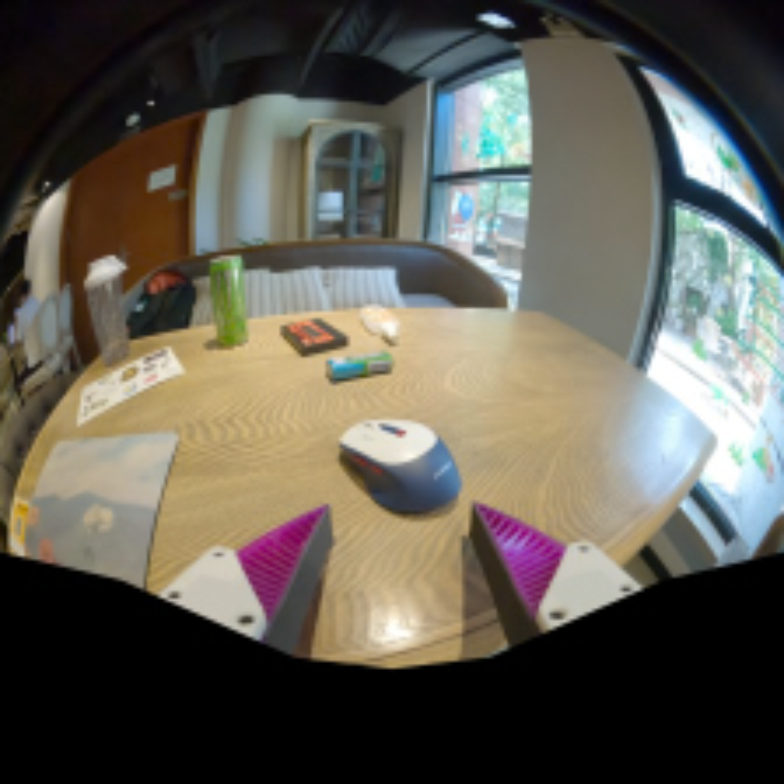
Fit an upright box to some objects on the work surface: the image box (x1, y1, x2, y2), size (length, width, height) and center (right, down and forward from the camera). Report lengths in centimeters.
white and blue computer mouse: [340, 420, 462, 511]; [9.7, 5.9, 3.7]; [0.5, 5.7, 23.7] cm

